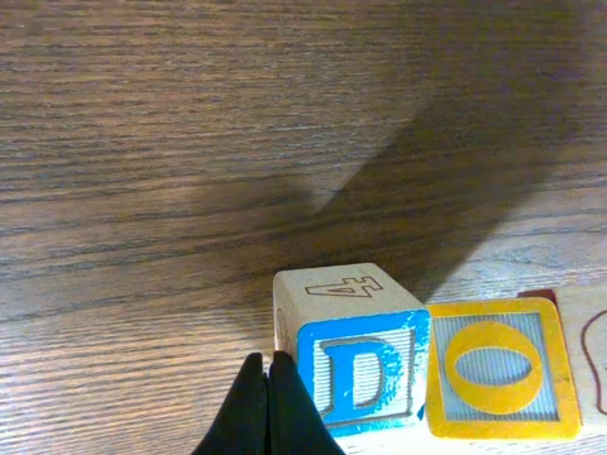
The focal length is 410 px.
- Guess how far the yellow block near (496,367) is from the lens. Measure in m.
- 0.102 m
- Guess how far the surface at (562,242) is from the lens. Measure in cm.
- 14.5 cm
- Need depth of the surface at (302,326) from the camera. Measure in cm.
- 8.5 cm
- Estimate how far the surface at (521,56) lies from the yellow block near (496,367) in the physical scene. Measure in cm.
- 8.7 cm
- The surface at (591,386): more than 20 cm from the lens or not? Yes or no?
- No
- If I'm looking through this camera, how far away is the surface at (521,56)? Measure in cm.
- 12.3 cm
